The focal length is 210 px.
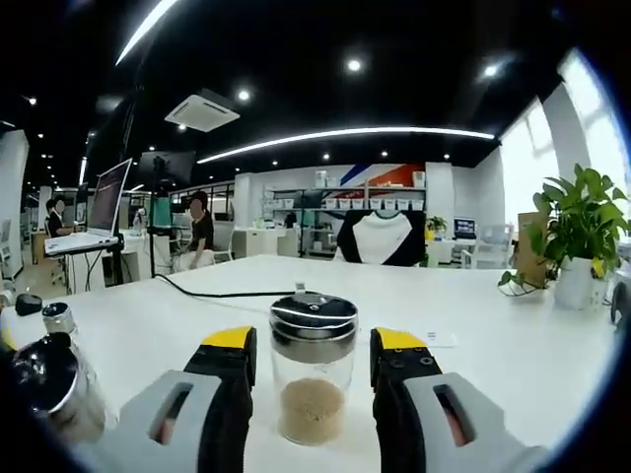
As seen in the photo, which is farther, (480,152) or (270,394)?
(480,152)

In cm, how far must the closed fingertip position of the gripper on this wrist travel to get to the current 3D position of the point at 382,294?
41.5

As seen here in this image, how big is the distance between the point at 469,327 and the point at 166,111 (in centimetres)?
430.5

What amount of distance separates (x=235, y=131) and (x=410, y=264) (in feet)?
14.393

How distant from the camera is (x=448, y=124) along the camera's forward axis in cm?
302.0

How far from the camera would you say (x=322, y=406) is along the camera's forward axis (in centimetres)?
10.0

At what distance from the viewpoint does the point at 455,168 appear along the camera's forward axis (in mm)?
4074

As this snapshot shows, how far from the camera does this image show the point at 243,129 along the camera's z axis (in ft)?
12.522

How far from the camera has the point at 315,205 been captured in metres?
3.814

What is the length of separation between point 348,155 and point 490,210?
3805mm

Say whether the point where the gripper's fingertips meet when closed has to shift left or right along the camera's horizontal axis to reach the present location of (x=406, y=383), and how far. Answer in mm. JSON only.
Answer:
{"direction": "right", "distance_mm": 22}

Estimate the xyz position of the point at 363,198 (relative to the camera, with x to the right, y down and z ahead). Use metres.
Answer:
(1.212, -0.932, 4.952)

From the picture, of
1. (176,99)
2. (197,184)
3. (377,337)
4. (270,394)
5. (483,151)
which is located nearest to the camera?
(377,337)

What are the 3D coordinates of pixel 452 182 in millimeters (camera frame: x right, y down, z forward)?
(3316, -1291, 4076)

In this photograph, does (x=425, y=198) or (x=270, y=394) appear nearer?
(x=270, y=394)

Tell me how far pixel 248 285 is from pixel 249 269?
20.2 centimetres

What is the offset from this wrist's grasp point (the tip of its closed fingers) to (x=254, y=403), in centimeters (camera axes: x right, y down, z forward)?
(-6.9, 10.8, 2.1)

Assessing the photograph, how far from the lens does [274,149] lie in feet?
16.673

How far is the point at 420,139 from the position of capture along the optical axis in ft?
12.874

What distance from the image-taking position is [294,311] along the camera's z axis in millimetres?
108

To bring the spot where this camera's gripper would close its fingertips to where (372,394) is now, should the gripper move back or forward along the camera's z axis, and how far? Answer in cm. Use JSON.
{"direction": "forward", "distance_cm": 3.7}

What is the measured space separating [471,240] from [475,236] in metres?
0.308

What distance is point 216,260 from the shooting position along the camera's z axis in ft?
7.644

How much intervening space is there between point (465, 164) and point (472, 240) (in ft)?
9.985

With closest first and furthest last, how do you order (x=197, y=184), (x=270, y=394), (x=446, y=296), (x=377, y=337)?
1. (x=377, y=337)
2. (x=270, y=394)
3. (x=446, y=296)
4. (x=197, y=184)

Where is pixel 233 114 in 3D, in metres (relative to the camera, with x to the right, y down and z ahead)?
(-1.226, -1.852, 2.598)

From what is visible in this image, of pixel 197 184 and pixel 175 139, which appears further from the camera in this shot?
pixel 197 184
